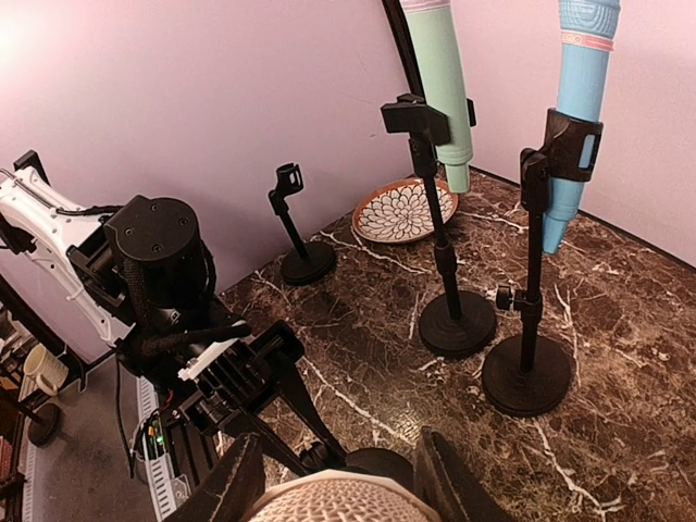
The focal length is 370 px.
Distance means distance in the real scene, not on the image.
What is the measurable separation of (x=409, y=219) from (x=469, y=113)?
1.428 feet

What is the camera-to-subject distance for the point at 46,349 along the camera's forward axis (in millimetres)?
667

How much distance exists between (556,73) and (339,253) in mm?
508

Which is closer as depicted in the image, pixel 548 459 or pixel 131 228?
pixel 131 228

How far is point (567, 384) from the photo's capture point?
0.359 m

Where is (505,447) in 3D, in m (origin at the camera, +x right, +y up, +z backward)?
(0.184, -0.204, -0.347)

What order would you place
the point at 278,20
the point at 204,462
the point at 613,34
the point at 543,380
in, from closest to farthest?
the point at 613,34, the point at 543,380, the point at 204,462, the point at 278,20

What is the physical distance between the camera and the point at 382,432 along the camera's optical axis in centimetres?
41.7

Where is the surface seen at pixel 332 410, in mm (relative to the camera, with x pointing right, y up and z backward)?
(-7, -195, -464)

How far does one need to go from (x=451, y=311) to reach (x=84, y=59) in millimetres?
723

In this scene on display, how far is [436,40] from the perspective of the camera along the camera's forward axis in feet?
0.752

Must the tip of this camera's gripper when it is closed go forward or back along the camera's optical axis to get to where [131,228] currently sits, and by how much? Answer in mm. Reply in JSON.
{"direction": "forward", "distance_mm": 126}

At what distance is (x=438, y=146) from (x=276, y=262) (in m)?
0.528

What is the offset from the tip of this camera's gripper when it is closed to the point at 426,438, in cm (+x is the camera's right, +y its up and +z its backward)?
(2.3, 0.6, 0.7)

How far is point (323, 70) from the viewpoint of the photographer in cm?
70.2

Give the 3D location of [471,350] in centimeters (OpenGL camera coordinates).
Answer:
(17.1, -11.4, -44.9)

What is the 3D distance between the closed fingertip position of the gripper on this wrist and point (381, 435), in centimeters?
36.0

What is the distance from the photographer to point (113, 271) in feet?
0.902

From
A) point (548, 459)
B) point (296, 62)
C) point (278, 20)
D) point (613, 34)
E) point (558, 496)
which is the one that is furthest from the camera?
point (296, 62)

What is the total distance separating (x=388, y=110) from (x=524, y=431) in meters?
0.363

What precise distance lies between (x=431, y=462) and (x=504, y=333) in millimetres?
433

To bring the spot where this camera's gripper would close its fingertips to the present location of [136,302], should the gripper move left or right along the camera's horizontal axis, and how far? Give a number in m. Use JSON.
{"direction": "left", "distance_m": 0.137}

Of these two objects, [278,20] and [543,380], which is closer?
[543,380]

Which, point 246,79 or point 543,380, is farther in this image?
point 246,79

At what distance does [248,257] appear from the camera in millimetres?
800

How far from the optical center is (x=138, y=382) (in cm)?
62.2

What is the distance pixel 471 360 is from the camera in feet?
1.467
